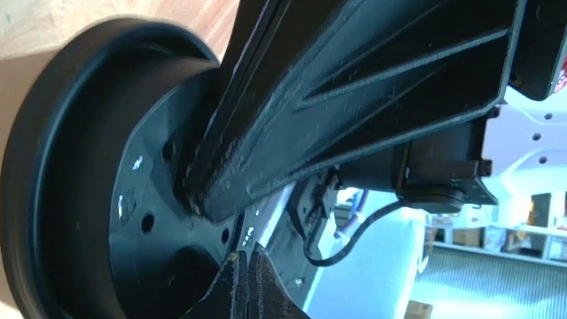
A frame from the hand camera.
The black lid near x=90, y=184 is at a depth of 102 mm.
Between pixel x=143, y=297 and pixel x=447, y=176, the lens is nearest to pixel x=143, y=297.
Looking through the camera, pixel x=26, y=47 is about 201 mm away.
The z-distance from the camera to pixel x=522, y=22 is 122 mm.
The camera is separated from pixel x=61, y=312 by 107 mm.
